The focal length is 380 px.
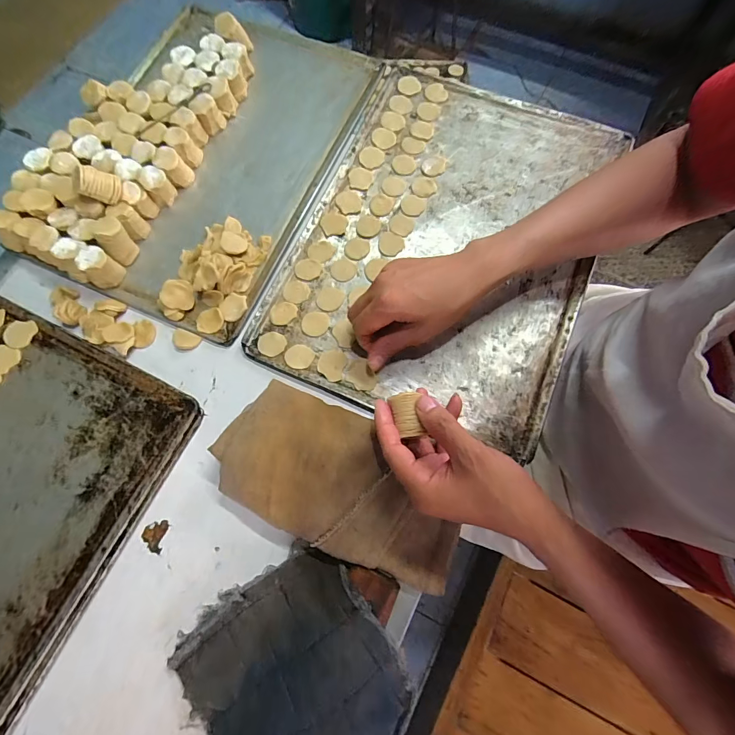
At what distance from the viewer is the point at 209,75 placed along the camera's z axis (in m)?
0.490

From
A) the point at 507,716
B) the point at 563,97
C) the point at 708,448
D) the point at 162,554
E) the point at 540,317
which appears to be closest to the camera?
the point at 708,448

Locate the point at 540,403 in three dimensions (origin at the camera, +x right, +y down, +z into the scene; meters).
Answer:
(0.178, 0.037, 0.387)

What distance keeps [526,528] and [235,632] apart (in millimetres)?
270

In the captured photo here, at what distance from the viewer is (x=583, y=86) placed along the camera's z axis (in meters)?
1.620

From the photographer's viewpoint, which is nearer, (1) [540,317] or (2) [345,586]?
(2) [345,586]

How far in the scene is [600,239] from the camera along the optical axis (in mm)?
361

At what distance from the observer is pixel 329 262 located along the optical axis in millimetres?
452

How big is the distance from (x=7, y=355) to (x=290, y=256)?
0.330 m

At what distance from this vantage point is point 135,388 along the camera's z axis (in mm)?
408

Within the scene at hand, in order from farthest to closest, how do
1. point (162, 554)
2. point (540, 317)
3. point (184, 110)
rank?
point (184, 110), point (540, 317), point (162, 554)

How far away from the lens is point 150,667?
13.38 inches

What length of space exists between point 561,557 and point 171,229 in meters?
0.544

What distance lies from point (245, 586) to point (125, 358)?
272 millimetres

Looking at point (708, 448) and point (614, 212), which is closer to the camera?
point (708, 448)

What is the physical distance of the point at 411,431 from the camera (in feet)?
1.062

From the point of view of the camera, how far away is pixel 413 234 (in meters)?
0.459

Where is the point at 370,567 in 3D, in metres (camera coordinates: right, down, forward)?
(0.003, 0.178, 0.334)

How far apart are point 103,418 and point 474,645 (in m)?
0.892

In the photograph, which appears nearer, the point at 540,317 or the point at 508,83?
the point at 540,317

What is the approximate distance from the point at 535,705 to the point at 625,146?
3.530 feet

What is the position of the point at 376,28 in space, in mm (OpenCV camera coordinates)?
(41, -1555, 1722)

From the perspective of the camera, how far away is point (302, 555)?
354 millimetres
